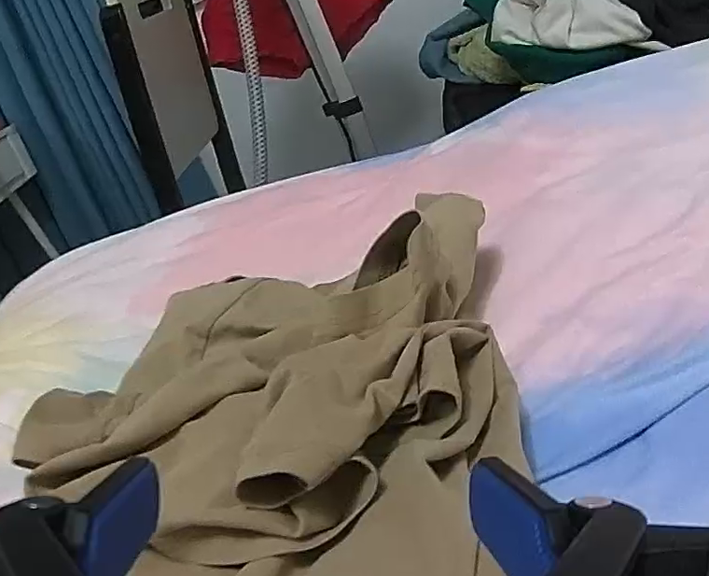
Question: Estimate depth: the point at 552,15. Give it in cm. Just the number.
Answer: 106.3

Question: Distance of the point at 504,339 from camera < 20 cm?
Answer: No.

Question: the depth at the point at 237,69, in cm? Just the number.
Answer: 141.1

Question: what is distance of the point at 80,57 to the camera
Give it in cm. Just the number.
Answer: 187.2

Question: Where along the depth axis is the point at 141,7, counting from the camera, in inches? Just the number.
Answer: 41.8

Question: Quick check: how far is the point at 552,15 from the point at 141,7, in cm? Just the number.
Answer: 68.4

